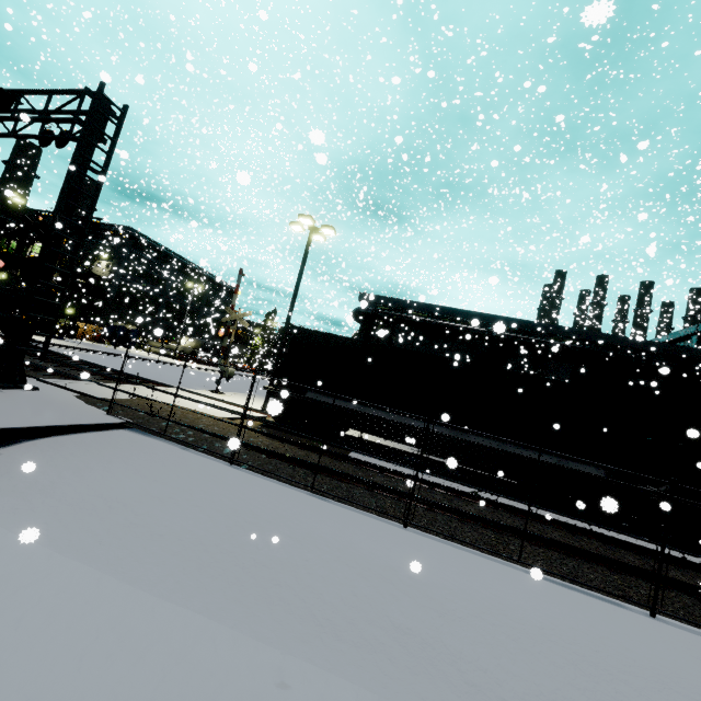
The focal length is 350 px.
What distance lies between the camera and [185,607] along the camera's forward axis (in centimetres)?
384

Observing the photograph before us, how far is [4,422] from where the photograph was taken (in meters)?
6.84

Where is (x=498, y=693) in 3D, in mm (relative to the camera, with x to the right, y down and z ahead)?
(1552, 3592, 3666)

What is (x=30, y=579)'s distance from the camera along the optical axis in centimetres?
305

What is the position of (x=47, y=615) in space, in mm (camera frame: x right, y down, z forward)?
(-2359, 2061, 2730)

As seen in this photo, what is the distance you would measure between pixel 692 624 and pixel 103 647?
328 inches

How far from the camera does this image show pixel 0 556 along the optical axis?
127 inches

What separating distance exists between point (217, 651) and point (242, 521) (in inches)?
112

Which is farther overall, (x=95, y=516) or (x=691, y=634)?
(x=691, y=634)

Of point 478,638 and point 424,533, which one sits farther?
point 424,533

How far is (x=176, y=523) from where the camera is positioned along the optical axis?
5.25 metres

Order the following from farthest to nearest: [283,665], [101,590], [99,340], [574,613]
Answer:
[99,340], [574,613], [101,590], [283,665]

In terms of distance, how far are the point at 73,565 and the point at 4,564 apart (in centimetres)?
52

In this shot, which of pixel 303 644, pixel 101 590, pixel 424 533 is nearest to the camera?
pixel 101 590

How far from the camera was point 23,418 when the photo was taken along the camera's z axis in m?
7.32

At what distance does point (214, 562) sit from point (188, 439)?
4.81 meters

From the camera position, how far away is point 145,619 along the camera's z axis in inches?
115

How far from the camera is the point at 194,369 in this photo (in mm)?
39594

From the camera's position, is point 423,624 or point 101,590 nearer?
point 101,590

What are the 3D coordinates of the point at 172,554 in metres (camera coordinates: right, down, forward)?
(-2.33, 2.68, 4.59)

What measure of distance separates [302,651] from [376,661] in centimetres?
80

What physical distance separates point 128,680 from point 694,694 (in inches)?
234

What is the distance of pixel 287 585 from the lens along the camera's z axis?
4.54 metres
